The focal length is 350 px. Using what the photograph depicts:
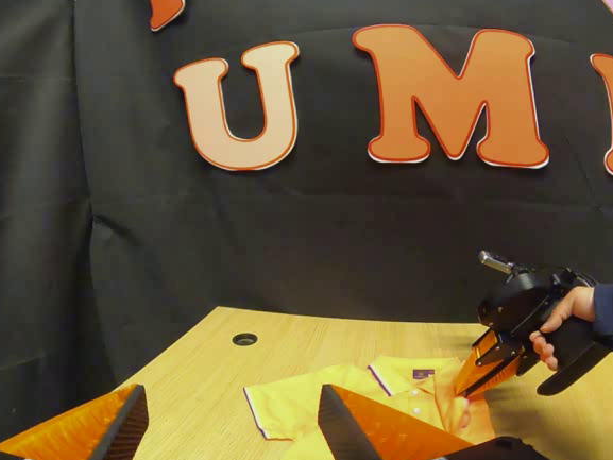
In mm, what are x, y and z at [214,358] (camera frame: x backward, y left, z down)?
(-624, 178, 297)

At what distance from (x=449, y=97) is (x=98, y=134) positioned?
2.848 ft

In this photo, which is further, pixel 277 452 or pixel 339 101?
pixel 339 101

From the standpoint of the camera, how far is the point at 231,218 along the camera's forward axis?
0.818m

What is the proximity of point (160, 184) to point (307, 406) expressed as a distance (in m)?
0.687

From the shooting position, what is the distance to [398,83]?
614 mm

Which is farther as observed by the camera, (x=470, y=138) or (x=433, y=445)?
(x=470, y=138)

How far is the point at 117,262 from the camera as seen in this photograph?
824 millimetres

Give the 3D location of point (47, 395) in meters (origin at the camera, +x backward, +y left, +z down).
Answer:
(-0.618, 0.680, 0.524)

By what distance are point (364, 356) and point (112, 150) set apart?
2.738 feet

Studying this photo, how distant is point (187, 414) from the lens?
1.445 feet

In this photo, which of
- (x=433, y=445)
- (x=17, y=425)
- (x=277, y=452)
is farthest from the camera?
(x=17, y=425)

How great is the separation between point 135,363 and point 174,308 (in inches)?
10.47

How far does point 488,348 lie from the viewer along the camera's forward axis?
0.377 metres

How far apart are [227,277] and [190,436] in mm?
523

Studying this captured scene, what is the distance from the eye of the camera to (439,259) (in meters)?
0.724

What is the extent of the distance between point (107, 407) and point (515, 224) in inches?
29.89

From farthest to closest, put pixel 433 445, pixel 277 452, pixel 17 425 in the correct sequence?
pixel 17 425 > pixel 277 452 > pixel 433 445

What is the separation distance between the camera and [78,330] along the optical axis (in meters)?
0.755

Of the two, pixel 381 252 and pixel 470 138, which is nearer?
pixel 470 138

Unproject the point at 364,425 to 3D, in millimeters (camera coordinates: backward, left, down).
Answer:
(-110, -27, 84)

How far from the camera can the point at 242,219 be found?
2.666 feet

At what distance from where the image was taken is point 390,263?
75.4 centimetres
